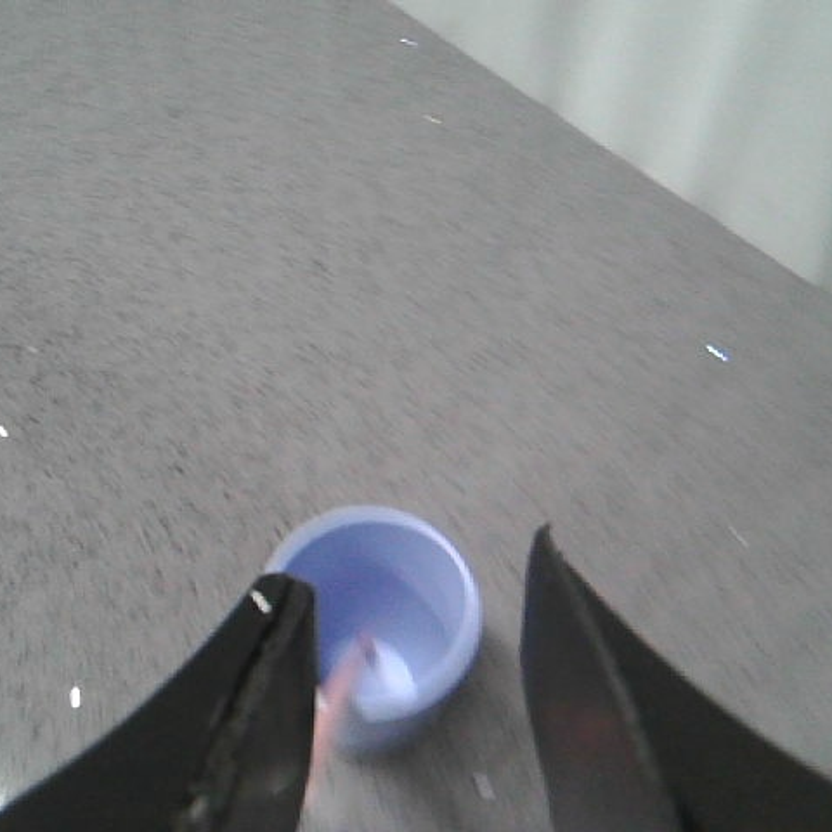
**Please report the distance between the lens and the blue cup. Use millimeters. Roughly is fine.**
~348 mm

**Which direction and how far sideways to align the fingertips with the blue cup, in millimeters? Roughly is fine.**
8 mm to the left

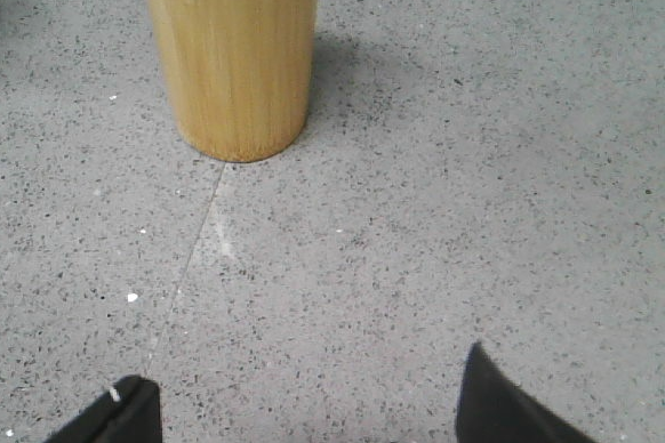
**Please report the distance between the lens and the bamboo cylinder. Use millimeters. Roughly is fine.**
~253 mm

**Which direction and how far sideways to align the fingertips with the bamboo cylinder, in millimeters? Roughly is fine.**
32 mm to the left

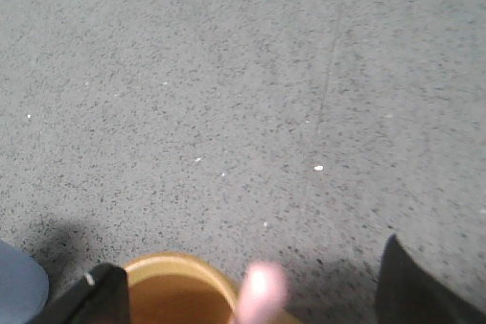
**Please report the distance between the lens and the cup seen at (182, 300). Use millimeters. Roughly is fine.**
~232 mm

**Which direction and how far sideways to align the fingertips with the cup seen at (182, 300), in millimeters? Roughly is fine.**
32 mm to the left

